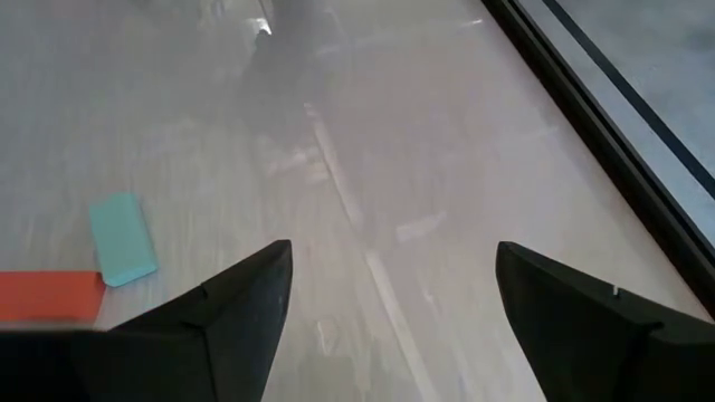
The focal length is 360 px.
Tell me the distance from the viewpoint to pixel (664, 109). I need it in metres. 1.571
Tell me the distance from the viewpoint to pixel (183, 250). I need it in metres. 0.262
Tell me the distance from the viewpoint to pixel (236, 304). I need it in metres. 0.069
Tell me the distance from the viewpoint to pixel (408, 379). I need it in metres. 0.237
Tell me the distance from the viewpoint to pixel (139, 280). I need it in metres. 0.251
Tell me the distance from the viewpoint to pixel (20, 131). I need it in metres. 0.295
Depth estimate for pixel (521, 137), please. I need it in metres. 0.331
